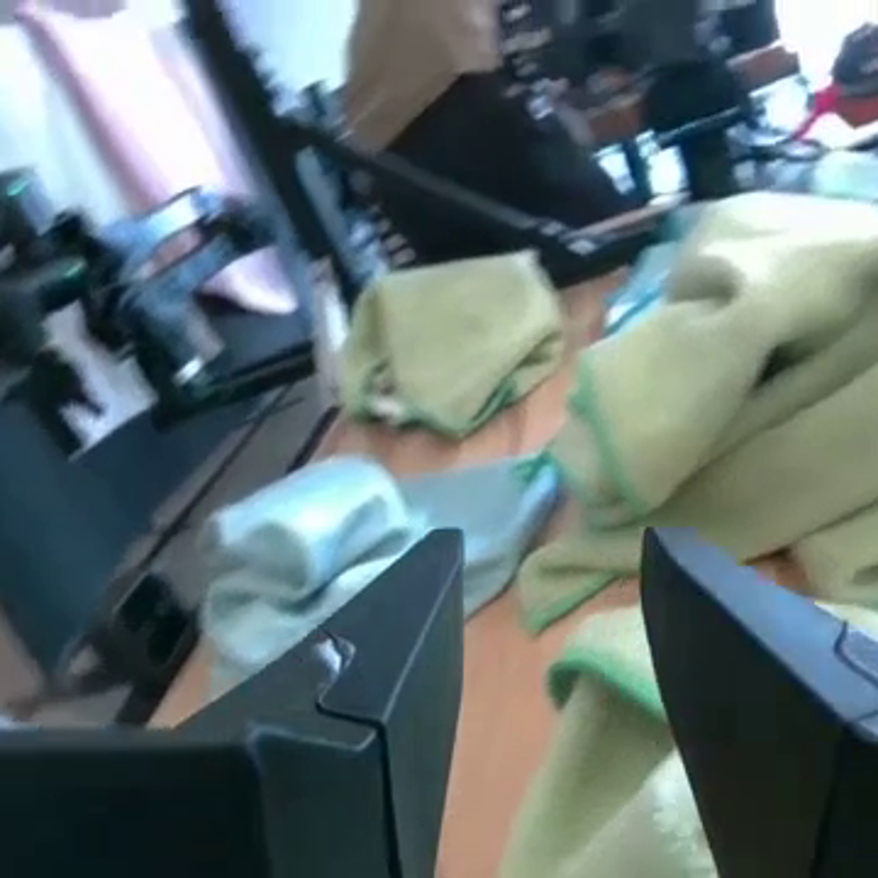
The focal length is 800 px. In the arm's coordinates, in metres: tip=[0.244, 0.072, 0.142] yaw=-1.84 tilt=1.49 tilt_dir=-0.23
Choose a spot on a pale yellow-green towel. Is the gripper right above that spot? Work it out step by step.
Pale yellow-green towel: pixel (613, 754)
Spot straight below the gripper: below the image
Error right in the image ≈ -0.021 m
Error up in the image ≈ 0.057 m
Image right, in the arm's axes = (cos(yaw), sin(yaw)) = (cos(-1.84), sin(-1.84)) = (-0.266, -0.964)
Image up, in the arm's axes = (-sin(yaw), cos(yaw)) = (0.964, -0.266)
Move = error right × image right + error up × image up = -0.021 × (-0.266, -0.964) + 0.057 × (0.964, -0.266) = (0.061, 0.005) m
Target = tip + move = (0.244, 0.072) + (0.061, 0.005) = (0.305, 0.077) m
Length of the move = √(0.061² + 0.005²) = 0.061 m
Lined up (within 0.02 m)? 0.061 ≥ 0.02, so no
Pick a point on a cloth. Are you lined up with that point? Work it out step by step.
Cloth: pixel (825, 413)
Spot straight below the gripper: below the image
Error right in the image ≈ 0.078 m
Error up in the image ≈ 0.171 m
Image right, in the arm's axes = (cos(yaw), sin(yaw)) = (cos(-1.84), sin(-1.84)) = (-0.266, -0.964)
Image up, in the arm's axes = (-sin(yaw), cos(yaw)) = (0.964, -0.266)
Move = error right × image right + error up × image up = 0.078 × (-0.266, -0.964) + 0.171 × (0.964, -0.266) = (0.144, -0.121) m
Target = tip + move = (0.244, 0.072) + (0.144, -0.121) = (0.388, -0.049) m
Length of the move = √(0.144² + (-0.121)²) = 0.188 m
Lined up (within 0.02 m)? 0.188 ≥ 0.02, so no
